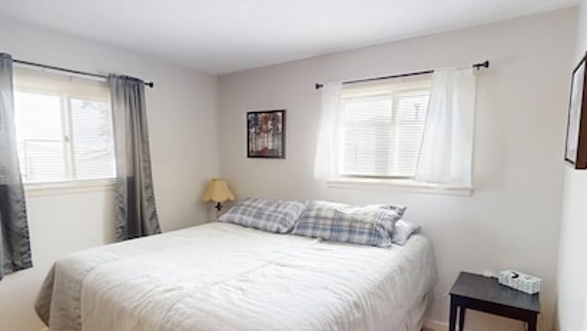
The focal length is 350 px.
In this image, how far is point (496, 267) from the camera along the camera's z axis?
2471mm

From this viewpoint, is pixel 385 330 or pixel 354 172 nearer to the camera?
pixel 385 330

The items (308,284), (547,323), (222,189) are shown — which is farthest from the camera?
(222,189)

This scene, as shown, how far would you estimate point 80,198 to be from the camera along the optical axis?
282cm

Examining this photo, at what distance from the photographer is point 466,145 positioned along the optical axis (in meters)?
2.52

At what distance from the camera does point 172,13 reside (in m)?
2.34

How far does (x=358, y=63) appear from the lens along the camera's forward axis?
121 inches

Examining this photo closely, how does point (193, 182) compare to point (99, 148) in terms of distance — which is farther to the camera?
point (193, 182)

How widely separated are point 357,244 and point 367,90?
4.33 feet

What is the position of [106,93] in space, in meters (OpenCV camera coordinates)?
(-1.58, -0.59, 2.99)

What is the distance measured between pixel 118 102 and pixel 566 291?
331 centimetres

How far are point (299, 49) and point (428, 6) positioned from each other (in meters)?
1.17

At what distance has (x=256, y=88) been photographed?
3724mm

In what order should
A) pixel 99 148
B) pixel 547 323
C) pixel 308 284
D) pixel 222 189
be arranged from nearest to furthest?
1. pixel 308 284
2. pixel 547 323
3. pixel 99 148
4. pixel 222 189

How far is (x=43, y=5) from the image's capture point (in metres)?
2.21

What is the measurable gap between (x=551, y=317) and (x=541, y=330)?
0.12m

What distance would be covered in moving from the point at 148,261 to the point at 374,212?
1.58 metres

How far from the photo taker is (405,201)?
9.31 ft

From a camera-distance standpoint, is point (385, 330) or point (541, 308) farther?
point (541, 308)

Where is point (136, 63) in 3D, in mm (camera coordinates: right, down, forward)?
(-1412, -903, 3214)

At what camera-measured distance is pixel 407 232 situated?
252 cm

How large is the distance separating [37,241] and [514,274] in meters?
3.38

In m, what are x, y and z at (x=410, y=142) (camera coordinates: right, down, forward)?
(0.93, -0.17, 2.84)
